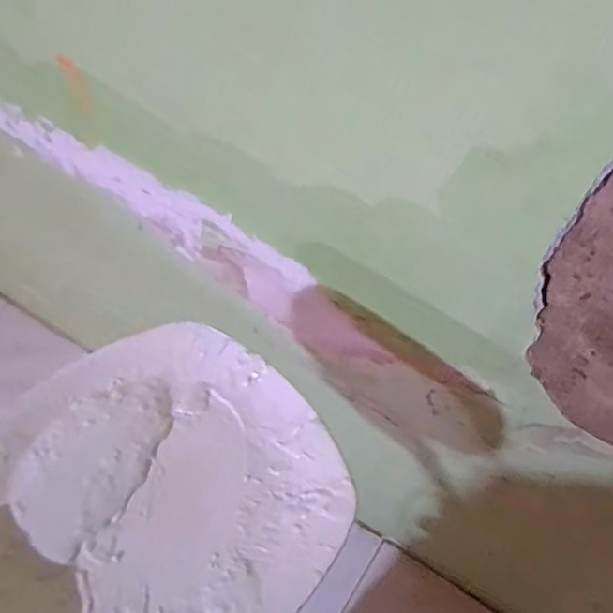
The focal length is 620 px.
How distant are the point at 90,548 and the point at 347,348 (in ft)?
1.210

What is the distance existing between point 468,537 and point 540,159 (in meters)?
1.218

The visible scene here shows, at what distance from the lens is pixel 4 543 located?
0.402 metres

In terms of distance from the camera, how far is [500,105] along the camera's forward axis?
0.357 m

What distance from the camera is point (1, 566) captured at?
0.393m

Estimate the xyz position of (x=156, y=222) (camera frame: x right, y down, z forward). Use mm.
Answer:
(-169, -95, 739)

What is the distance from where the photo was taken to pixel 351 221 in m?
0.528

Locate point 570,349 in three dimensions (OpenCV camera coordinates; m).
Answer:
(0.214, 0.034, 0.483)

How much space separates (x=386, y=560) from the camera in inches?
55.55

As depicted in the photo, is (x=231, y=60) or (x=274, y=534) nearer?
(x=274, y=534)

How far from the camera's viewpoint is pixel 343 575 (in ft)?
4.625

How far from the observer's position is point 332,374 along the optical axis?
79.0 centimetres

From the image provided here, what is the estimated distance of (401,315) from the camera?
1.949 ft

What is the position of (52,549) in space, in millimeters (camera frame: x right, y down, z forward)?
(-161, 156, 403)

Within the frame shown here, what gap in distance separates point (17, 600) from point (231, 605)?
0.419 feet

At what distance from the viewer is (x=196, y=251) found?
2.514ft

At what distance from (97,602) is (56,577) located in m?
0.031

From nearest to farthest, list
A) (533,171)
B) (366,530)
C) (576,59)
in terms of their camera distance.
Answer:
(576,59)
(533,171)
(366,530)

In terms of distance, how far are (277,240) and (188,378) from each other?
199 mm

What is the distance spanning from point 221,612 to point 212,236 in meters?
0.422

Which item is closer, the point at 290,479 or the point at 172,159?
the point at 290,479

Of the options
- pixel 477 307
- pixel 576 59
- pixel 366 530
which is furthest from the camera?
pixel 366 530

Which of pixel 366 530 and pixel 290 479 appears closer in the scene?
pixel 290 479
